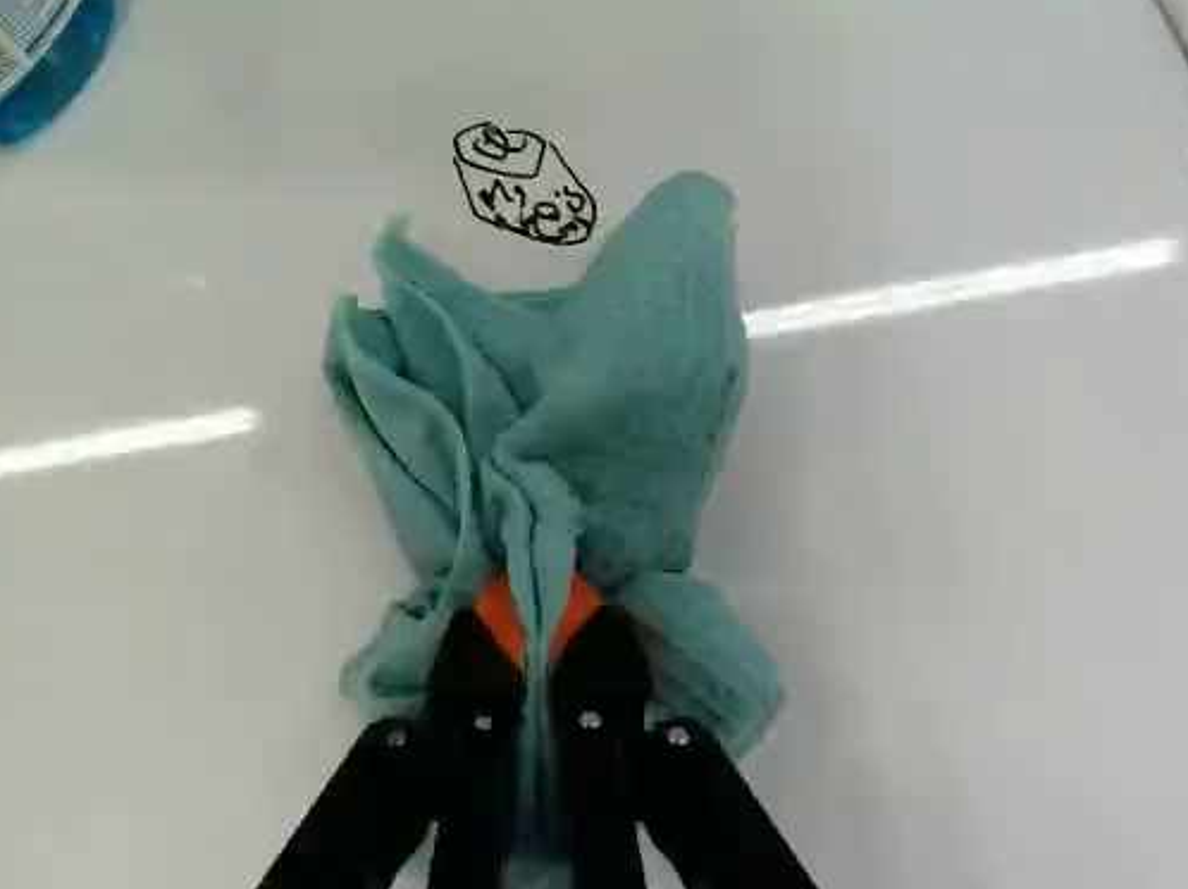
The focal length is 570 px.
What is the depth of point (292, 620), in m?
0.224
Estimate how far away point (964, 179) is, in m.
0.233
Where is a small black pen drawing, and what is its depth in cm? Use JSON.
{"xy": [526, 187], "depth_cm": 24.7}
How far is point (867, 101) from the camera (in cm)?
24.1
